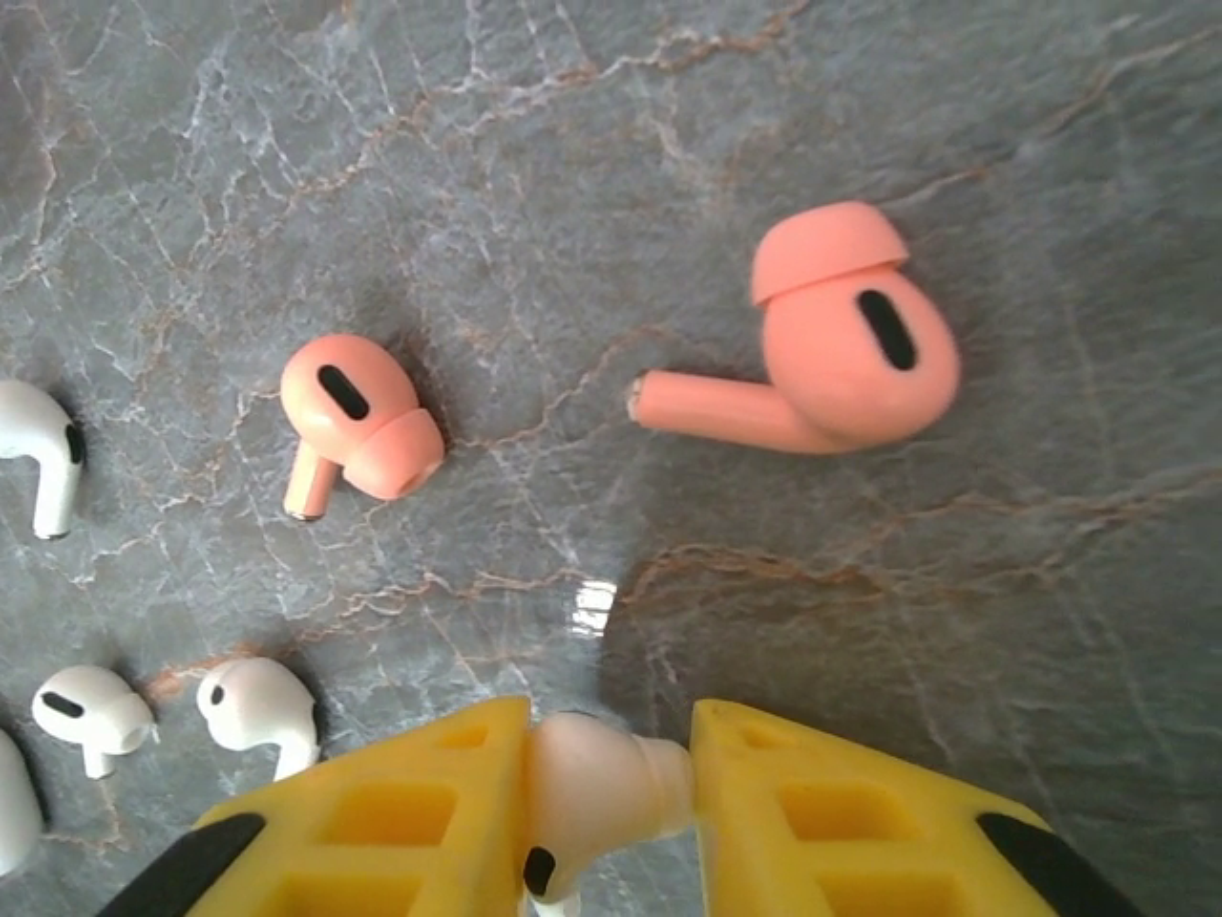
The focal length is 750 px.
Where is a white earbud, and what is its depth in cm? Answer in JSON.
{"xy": [35, 428], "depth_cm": 14.1}
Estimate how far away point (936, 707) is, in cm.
7.7
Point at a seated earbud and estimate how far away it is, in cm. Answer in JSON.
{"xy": [86, 705], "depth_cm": 15.6}
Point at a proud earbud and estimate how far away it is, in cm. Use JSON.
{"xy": [358, 419], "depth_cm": 9.2}
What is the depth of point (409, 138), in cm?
9.2
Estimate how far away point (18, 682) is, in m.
0.20
